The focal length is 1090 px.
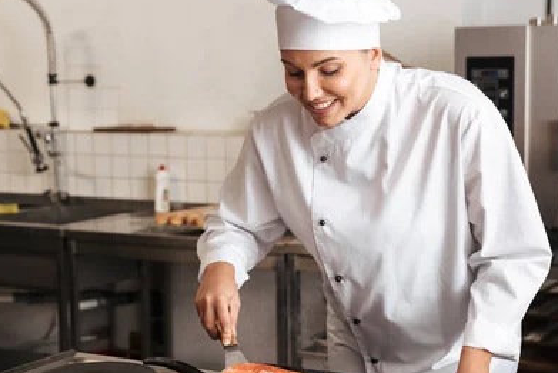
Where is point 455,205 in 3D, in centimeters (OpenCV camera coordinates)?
(36, 4, 222)

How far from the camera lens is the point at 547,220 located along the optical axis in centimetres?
348

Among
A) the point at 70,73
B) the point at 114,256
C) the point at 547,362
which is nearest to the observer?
the point at 547,362

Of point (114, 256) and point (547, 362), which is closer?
point (547, 362)

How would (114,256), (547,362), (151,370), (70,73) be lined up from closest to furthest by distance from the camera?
(151,370), (547,362), (114,256), (70,73)

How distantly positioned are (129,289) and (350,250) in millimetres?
2499

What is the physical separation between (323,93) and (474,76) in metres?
1.55

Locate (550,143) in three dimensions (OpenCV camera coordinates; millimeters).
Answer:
(865, -137, 3449)

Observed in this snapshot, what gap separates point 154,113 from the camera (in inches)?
189

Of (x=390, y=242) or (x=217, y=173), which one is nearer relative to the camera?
(x=390, y=242)

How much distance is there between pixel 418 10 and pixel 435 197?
1863mm

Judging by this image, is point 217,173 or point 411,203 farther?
point 217,173

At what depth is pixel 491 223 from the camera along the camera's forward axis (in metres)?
2.11

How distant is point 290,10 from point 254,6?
2.44 m

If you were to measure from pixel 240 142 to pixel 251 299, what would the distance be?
646 mm

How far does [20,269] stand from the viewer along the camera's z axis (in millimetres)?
4231

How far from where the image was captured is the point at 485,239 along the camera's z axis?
2109 mm

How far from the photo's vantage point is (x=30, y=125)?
509cm

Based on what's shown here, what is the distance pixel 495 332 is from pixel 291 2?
71cm

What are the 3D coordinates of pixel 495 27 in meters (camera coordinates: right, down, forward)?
(0.69, -0.51, 3.46)

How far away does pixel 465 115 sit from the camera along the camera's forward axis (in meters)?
2.18

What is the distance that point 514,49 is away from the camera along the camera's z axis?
3.44 metres

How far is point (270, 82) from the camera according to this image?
14.7 ft
